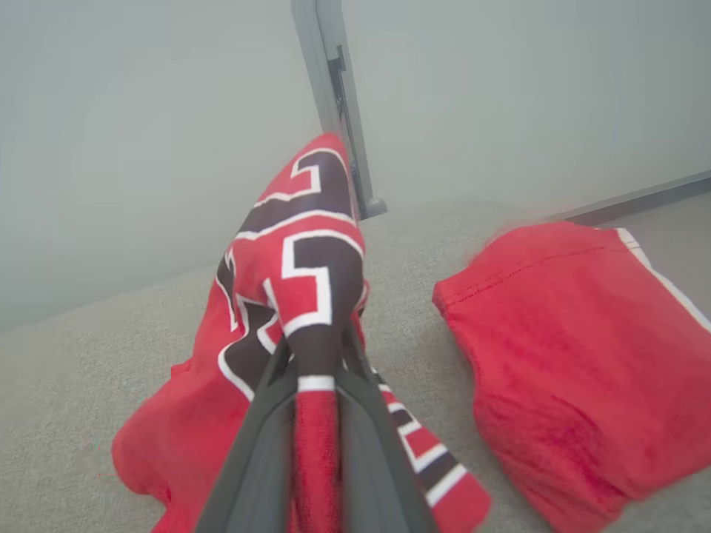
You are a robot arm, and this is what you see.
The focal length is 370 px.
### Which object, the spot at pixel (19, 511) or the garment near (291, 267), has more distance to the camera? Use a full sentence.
Between the spot at pixel (19, 511) and the garment near (291, 267), the object deeper in the scene is the spot at pixel (19, 511).

